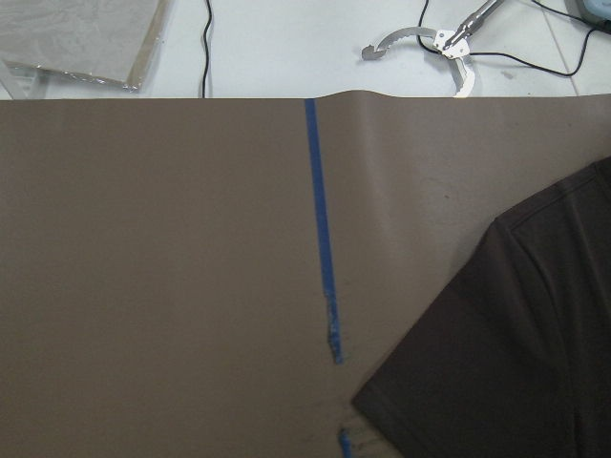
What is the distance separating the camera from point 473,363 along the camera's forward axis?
35.6 cm

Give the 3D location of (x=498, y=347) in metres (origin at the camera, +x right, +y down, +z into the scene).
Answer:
(0.158, 0.095, 0.363)

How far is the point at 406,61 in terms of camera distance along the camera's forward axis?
0.615 m

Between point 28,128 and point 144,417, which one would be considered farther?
point 28,128

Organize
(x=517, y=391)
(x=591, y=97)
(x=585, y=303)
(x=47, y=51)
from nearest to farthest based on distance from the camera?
1. (x=517, y=391)
2. (x=585, y=303)
3. (x=591, y=97)
4. (x=47, y=51)

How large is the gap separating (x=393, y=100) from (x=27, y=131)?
1.140 feet

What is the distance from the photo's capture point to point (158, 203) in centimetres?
38.3

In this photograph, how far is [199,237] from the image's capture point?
37.4 cm

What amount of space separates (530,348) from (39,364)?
1.251 ft

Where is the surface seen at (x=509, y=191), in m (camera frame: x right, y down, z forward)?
(0.194, -0.039, 0.425)

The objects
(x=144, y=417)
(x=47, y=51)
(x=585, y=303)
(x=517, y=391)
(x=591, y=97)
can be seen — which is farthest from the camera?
(x=47, y=51)

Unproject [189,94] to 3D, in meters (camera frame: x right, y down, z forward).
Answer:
(-0.145, -0.171, 0.555)

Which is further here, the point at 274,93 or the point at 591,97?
the point at 274,93

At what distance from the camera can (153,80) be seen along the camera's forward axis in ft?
1.830

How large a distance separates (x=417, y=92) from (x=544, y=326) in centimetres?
35.1

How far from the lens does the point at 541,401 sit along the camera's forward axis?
0.349m

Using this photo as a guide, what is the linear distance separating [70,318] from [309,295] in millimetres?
185

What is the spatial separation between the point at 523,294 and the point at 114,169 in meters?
0.373

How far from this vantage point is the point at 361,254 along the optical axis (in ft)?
1.258

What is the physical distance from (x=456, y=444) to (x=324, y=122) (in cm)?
30.0

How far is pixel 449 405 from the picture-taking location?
1.119ft

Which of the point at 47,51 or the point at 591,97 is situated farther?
the point at 47,51

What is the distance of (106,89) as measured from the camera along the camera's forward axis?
540 mm
